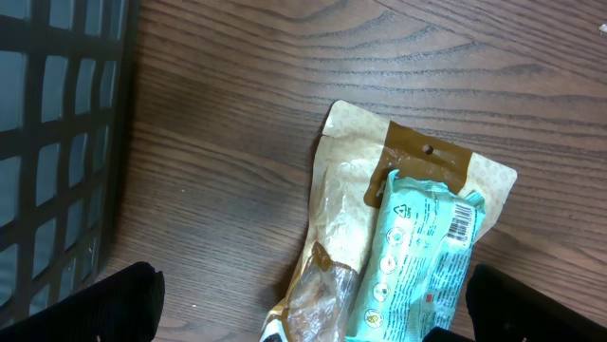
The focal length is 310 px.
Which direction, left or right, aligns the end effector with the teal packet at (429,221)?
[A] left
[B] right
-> B
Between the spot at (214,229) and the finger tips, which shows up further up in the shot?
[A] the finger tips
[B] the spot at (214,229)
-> B
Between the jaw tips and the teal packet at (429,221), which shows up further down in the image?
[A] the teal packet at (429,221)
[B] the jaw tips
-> B
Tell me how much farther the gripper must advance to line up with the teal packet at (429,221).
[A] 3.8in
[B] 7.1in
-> A
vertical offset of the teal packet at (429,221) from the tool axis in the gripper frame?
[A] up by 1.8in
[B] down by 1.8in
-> B
